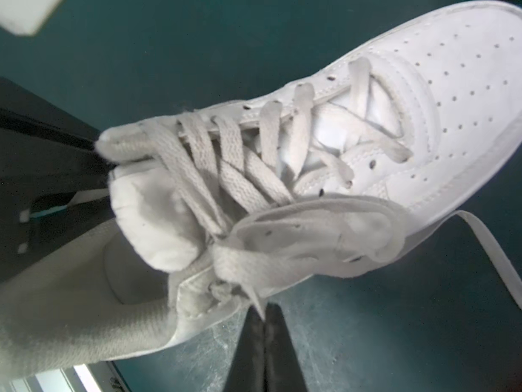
(1) To set a sponge in the same half of the image as the white sneaker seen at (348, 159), should the robot put it in the left or right half?
Solution: right
(2) To slip past the white sneaker without contact, should the gripper travel along the right or left part of the frame?
Solution: left
